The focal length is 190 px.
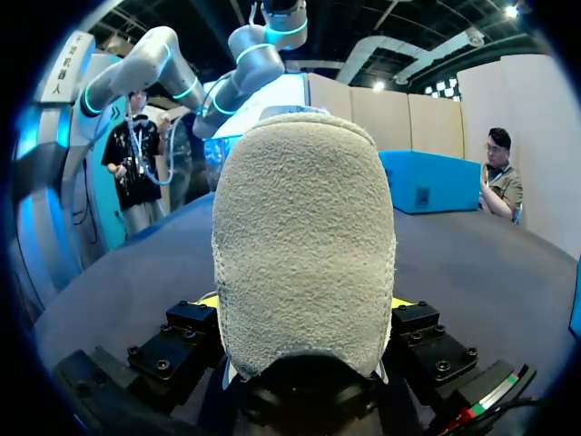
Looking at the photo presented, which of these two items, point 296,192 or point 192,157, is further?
point 192,157

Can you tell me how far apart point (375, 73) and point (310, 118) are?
226.70 inches

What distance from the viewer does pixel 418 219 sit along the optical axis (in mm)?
347

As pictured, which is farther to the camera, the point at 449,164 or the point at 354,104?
the point at 354,104

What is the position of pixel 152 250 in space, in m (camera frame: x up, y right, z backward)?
(-0.046, -0.259, -0.253)

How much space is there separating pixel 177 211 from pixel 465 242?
73.1 cm

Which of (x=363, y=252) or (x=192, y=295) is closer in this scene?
(x=363, y=252)

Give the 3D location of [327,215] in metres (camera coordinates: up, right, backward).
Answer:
(0.003, 0.008, -0.062)

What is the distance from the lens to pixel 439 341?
2.02 inches

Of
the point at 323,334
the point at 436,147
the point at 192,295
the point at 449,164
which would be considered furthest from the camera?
the point at 436,147

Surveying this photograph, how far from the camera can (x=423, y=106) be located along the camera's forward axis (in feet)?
5.937

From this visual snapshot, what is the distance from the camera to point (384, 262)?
0.216 feet

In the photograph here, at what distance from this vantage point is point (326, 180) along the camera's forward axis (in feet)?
0.206

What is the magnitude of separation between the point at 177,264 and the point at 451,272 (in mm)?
344

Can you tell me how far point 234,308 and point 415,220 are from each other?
0.381 m

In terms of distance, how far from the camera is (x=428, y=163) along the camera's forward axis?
0.346 m

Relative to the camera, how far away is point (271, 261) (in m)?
0.060

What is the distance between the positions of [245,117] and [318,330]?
1.946 meters

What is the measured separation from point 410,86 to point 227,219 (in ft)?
19.711

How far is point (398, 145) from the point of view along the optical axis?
2.084m

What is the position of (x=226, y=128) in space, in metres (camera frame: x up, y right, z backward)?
(0.932, -0.754, -1.604)

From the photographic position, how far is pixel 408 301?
0.141m

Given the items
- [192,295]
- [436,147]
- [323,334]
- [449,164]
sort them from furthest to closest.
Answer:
[436,147] > [449,164] > [192,295] > [323,334]
